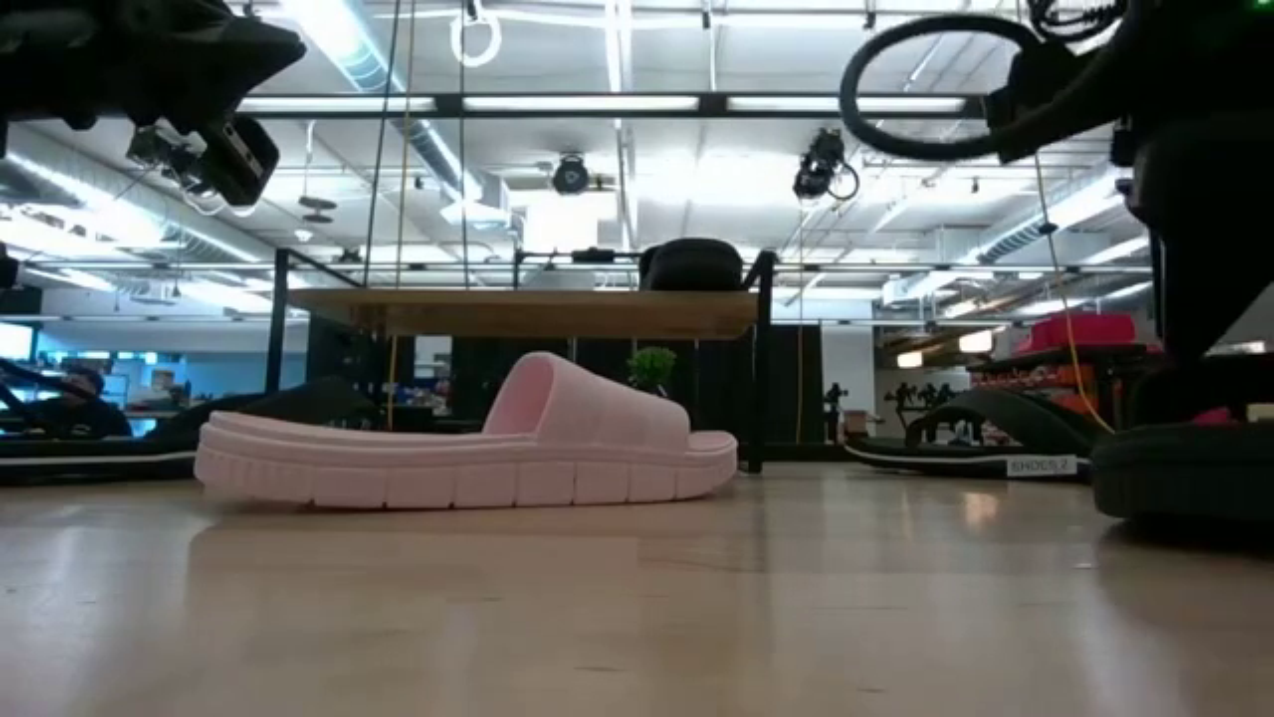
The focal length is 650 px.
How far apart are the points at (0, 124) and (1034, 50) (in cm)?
55.7
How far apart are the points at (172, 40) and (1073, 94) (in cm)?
42.7
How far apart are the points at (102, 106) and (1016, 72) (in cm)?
46.8
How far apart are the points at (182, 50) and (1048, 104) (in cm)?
41.2
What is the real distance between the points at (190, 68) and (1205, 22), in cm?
48.8
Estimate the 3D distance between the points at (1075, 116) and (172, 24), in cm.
44.3
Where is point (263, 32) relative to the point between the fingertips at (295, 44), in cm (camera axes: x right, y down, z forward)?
-1.3, -0.3, -0.7
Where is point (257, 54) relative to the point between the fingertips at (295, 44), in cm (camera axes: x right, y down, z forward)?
-1.7, 0.9, -0.7
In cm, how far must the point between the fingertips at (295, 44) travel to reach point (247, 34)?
2.3
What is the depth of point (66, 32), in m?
0.346
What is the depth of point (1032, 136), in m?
0.269
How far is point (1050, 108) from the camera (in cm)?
24.8
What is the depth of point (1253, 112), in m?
0.229
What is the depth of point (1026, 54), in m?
0.246
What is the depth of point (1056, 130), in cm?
26.4
